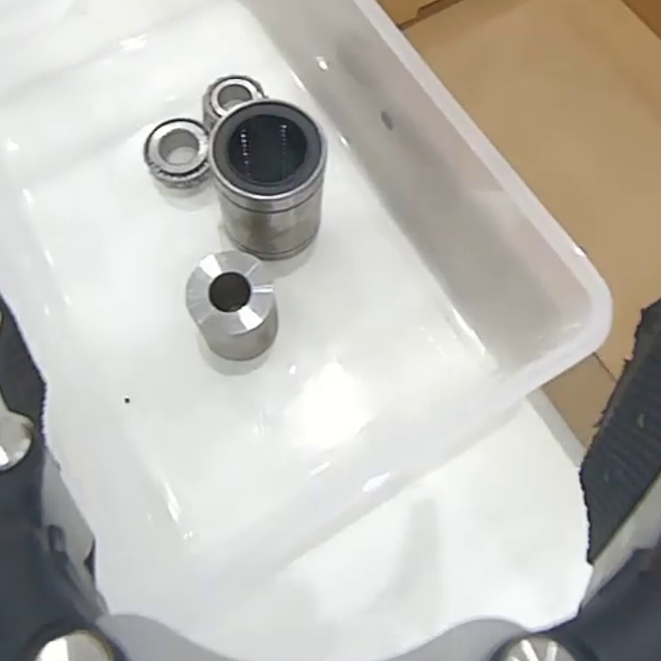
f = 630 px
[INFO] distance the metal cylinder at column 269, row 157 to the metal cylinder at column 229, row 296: 6.8 centimeters.
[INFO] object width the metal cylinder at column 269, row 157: 4.6 centimeters.
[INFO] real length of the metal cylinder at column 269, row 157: 7.5 centimeters.
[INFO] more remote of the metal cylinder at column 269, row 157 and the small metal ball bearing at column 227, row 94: The small metal ball bearing.
